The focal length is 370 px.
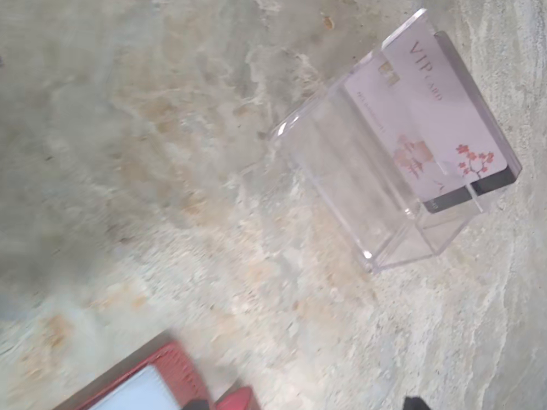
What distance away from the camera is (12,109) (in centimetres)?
17.5

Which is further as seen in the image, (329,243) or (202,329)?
(329,243)

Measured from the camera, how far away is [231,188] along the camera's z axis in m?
0.21

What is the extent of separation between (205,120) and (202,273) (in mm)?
77

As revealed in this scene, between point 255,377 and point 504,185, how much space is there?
17.1 centimetres

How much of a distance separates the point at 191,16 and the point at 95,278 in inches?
5.41

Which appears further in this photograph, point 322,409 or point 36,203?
point 322,409

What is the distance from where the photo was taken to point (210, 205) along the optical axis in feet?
0.67

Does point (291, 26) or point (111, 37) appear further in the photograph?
point (291, 26)

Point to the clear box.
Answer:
[327,173]

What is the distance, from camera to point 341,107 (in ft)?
0.78

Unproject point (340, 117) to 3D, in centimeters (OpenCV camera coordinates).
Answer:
(4.4, -5.2, 23.6)

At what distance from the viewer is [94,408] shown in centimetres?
17.2

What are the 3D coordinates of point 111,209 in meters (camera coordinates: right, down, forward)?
(-0.077, 0.002, 0.186)

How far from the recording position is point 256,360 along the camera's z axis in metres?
0.20

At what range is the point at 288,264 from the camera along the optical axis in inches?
8.50

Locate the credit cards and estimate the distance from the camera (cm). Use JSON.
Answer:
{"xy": [430, 111], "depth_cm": 19.7}

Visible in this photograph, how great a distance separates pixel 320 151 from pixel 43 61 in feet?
0.48

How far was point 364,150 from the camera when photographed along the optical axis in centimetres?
24.2
